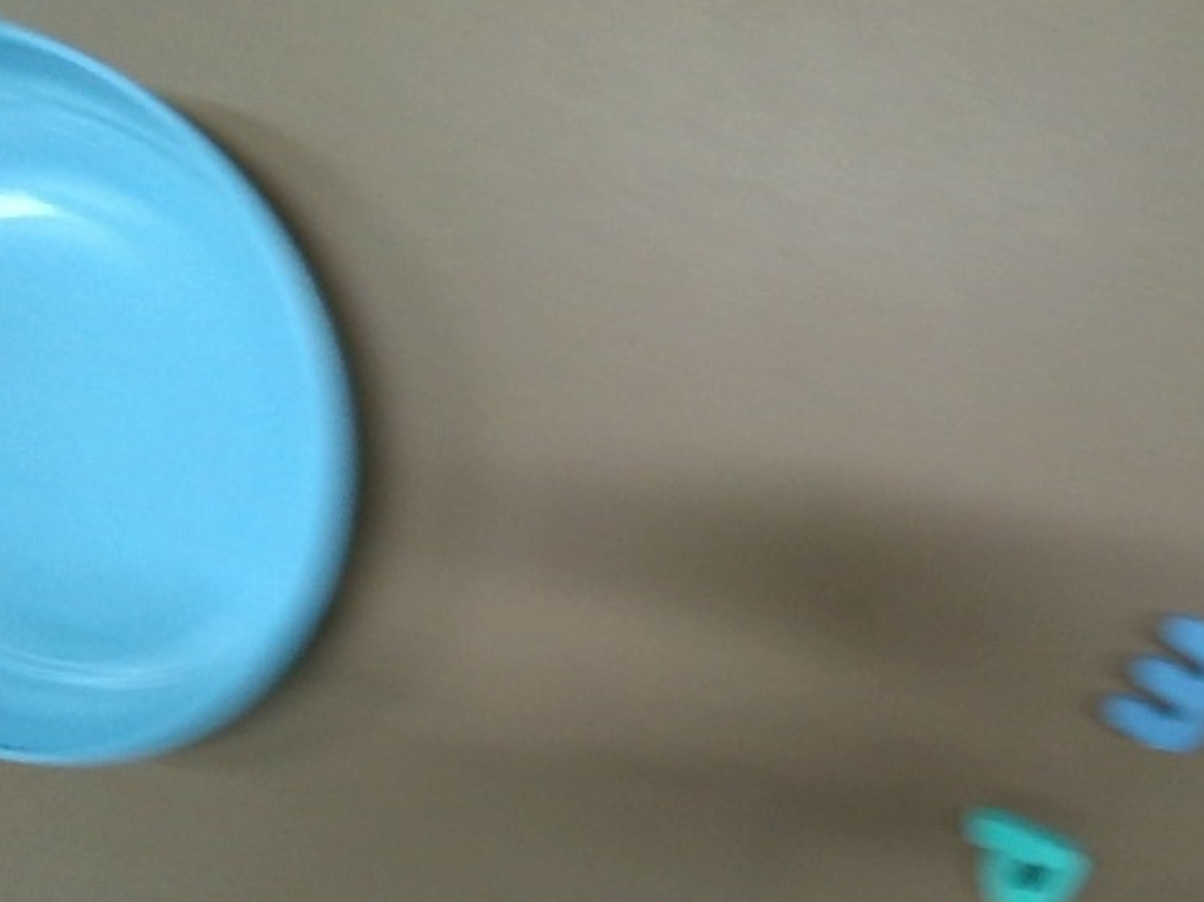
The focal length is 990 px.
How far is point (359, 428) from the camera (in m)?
0.28
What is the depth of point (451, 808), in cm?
30.4
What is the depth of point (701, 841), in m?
0.30
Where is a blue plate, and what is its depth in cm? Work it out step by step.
Location: (139, 445)
Edge pixels: (138, 88), (138, 755)
Span in the image = 755 - 88 = 667 px
Actual span ≈ 17.7 cm
Distance = focal length * actual span / span in the image = 990 * 17.7 / 667 = 26.3 cm
